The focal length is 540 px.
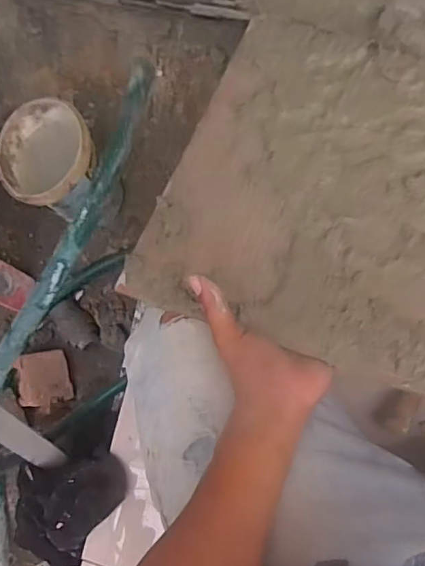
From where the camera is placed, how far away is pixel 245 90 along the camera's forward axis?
639mm

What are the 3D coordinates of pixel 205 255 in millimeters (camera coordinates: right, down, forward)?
(-8, -16, 520)

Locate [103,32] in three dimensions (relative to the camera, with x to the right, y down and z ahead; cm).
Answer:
(-14.8, -31.3, 82.6)

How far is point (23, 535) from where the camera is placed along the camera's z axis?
2.274 feet

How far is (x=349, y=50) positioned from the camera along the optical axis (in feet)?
2.235

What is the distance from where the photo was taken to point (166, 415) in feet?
1.509

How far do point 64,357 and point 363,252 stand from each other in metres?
0.456

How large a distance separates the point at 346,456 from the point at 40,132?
0.543 m

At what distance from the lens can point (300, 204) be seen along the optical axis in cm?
55.4

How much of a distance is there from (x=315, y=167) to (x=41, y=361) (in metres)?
0.445

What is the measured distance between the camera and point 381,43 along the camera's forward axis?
0.683 meters

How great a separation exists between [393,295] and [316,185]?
5.39 inches

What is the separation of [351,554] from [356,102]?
46.4cm

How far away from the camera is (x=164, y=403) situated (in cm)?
46.7

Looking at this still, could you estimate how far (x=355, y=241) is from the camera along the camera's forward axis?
0.532 meters

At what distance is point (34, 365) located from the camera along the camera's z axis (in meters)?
0.748

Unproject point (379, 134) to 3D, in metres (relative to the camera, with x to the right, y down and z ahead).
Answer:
(0.168, -0.136, 0.607)
